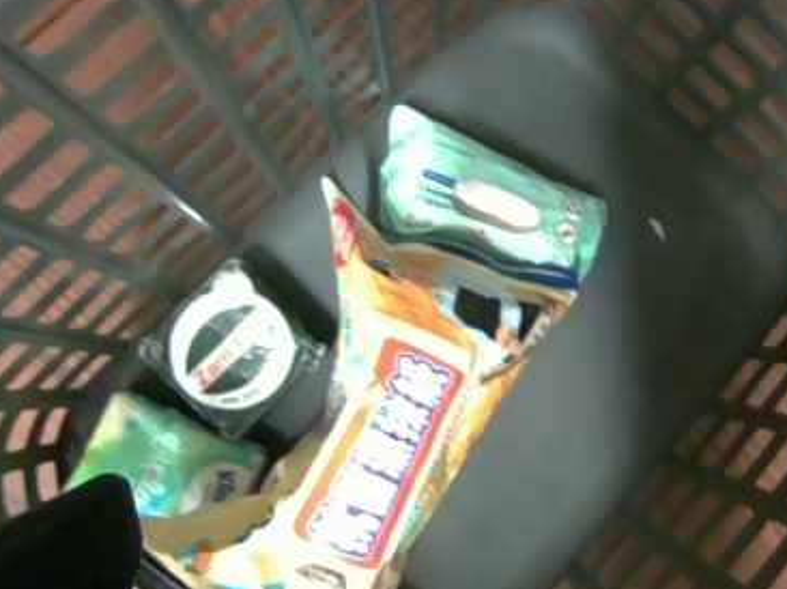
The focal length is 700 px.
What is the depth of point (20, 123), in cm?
17.3
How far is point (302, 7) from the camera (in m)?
0.235
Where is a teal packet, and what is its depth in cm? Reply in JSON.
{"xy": [463, 196], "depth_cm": 33.7}
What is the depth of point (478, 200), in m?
0.338
